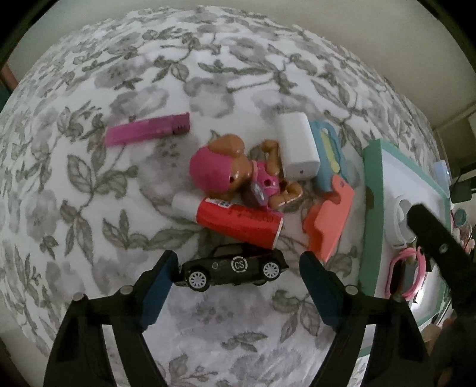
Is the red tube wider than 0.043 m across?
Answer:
Nope
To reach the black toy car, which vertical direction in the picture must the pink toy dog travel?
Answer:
Down
